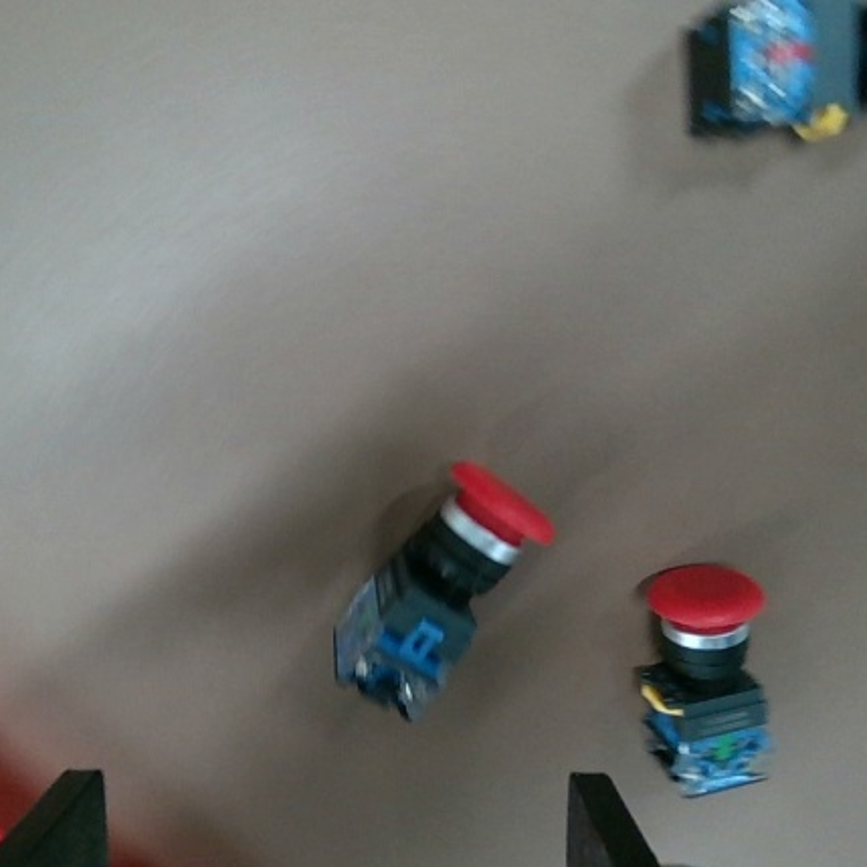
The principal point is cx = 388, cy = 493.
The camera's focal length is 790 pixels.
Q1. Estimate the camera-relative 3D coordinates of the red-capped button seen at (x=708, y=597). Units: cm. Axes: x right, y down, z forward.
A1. [11.1, 3.6, 27.1]

